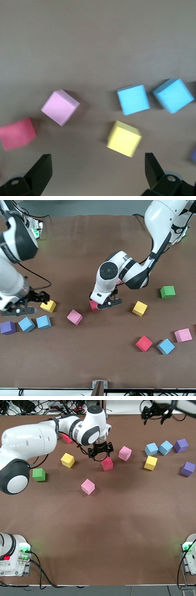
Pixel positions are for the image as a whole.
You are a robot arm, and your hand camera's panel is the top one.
[request] hmm, the yellow block at <124, 139>... left of my hand or right?
1: left
2: right
[reply] 2: right
[request] Compute the distance along the gripper's forward axis from the finger tips to the yellow block at <124, 139>.
1: 22.2cm
2: 47.3cm
[reply] 1: 22.2cm
